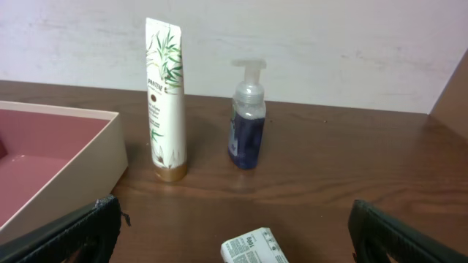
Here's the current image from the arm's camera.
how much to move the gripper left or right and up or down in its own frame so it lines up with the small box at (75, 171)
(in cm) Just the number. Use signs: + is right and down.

[-15.5, 6.3]

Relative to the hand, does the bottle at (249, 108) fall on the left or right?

right

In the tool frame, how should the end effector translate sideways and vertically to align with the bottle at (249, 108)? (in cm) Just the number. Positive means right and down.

[2.4, 4.1]

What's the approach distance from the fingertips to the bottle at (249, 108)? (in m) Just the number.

0.251

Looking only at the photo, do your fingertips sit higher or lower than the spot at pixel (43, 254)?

higher

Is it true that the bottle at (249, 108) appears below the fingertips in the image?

no

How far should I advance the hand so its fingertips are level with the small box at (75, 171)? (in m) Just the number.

0.122

